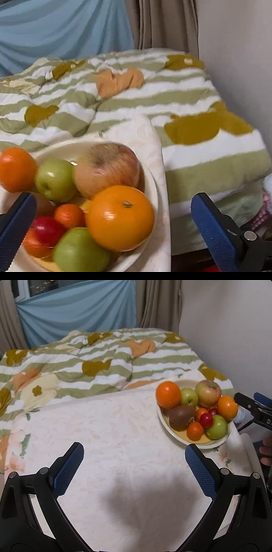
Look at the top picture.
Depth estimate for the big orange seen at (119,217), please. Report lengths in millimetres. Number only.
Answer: 134
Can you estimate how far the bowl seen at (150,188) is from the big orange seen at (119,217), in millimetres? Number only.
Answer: 68
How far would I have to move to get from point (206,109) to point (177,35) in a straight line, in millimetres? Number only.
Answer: 855
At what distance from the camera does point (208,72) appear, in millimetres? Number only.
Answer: 1077
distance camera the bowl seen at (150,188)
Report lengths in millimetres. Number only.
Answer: 197
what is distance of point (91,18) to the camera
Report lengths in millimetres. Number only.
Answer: 1184
